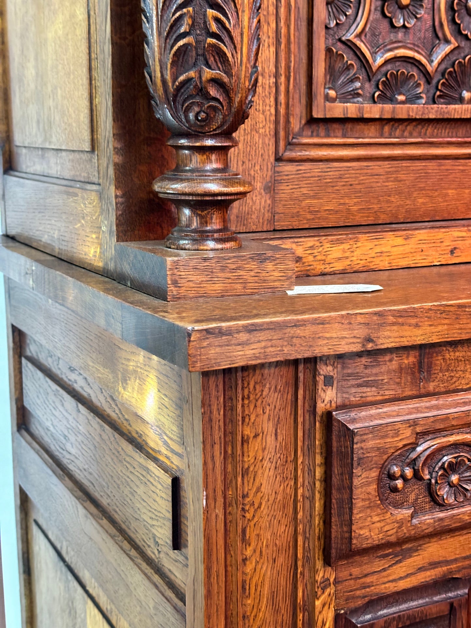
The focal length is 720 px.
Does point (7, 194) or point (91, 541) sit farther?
point (7, 194)

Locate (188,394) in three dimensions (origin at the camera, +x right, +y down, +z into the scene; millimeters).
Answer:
(-37, 64, 572)

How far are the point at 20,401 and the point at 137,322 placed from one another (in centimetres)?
57

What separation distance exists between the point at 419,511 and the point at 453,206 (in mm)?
395

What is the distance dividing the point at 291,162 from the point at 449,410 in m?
0.32

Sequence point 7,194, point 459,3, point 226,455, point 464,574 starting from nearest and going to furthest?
point 226,455 → point 464,574 → point 459,3 → point 7,194

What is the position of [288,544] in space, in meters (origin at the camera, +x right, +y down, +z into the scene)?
(0.05, 0.20, 0.62)

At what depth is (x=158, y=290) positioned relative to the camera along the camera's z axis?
25.0 inches

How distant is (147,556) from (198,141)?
407 mm

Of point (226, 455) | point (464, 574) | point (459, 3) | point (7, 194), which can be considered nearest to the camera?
point (226, 455)

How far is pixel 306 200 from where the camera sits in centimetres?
80

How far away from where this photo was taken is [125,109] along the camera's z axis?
0.69 metres

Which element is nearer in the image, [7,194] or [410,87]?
[410,87]

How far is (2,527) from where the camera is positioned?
121 centimetres

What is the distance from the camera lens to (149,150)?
70 centimetres

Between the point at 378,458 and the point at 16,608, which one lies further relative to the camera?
the point at 16,608

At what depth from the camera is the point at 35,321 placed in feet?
3.21

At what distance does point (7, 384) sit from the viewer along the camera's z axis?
45.8 inches

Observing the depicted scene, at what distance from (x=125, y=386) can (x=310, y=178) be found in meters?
0.31

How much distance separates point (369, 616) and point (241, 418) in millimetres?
258

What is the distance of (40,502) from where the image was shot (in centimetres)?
103

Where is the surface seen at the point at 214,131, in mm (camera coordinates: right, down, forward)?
(-19, -161, 634)

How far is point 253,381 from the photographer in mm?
580
